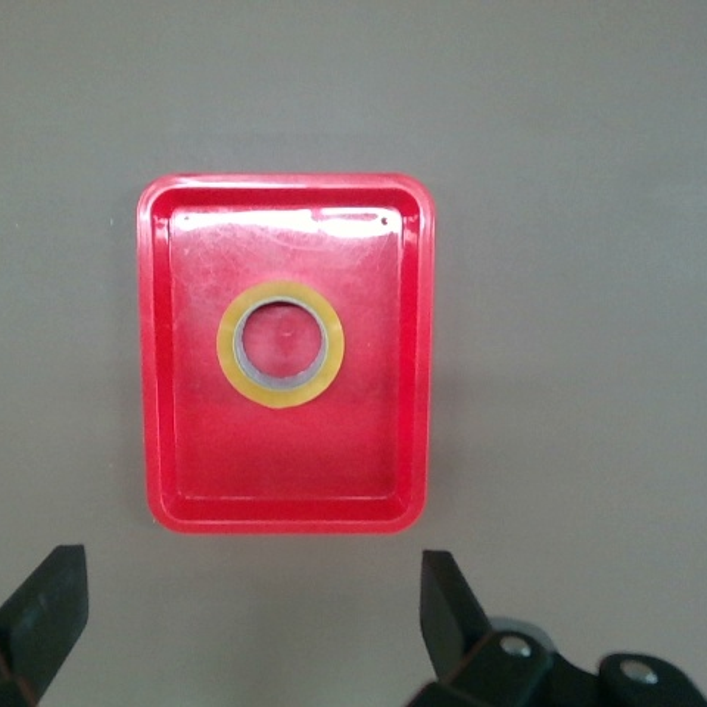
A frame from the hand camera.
What is the Euclidean distance from the gripper fingertips to the tape? Use millimeters. 391mm
Ignoring left-right and up-down, how far ahead of the fingers along the gripper's pointing direction is the tray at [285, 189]? Use millimeters. 361mm
In the gripper's own frame, where vertically is the tray compared with the gripper's line of pointing? Use millimeters. 166mm up
Which direction and how far sideways to align the fingertips with the tray? Use millimeters. 4mm to the right
